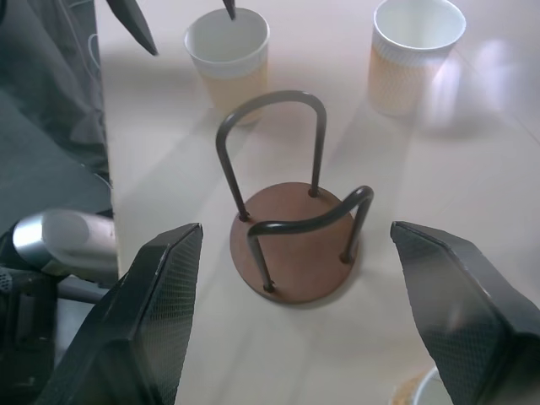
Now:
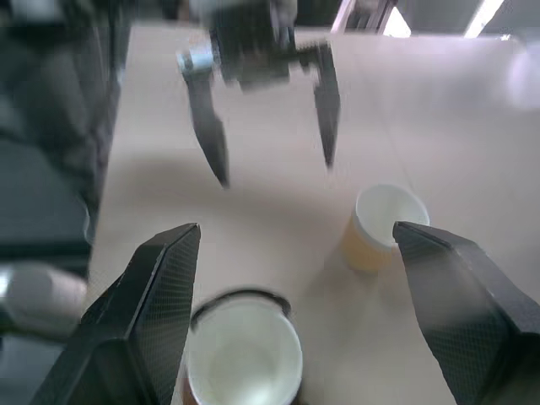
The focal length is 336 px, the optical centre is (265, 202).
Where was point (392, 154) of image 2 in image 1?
out of view
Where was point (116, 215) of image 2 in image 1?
[123, 125]
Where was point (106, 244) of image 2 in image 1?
[120, 153]
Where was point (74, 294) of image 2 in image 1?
[112, 232]
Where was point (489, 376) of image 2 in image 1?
on the gripper
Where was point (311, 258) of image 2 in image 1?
[340, 113]
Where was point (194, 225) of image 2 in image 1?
on the gripper
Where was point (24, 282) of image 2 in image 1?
[59, 225]
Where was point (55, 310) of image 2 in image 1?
[97, 248]
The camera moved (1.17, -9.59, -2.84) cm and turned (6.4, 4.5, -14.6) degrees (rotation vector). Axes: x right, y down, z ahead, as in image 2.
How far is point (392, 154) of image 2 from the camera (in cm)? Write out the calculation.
In image 1: out of view, so can't triangulate
Depth: about 47.7 cm
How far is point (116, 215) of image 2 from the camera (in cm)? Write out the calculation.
In image 1: (123, 125)
Lens distortion: small
Corrected for the turn = (123, 125) rotated by (-6.4, -4.5, 14.6) degrees = (115, 125)
Parallax in y = 125 - 215 = -90 px
Pixels from centre = 125 - 202 = -77 px
Depth = (focal length * move down - pixels from centre * move ahead) / parallax = (336 * (-9.59) - (-77) * (-2.84)) / (-90) = (-3222.24 - 218.68) / (-90) = -3440.92 / (-90) = 38.2 cm
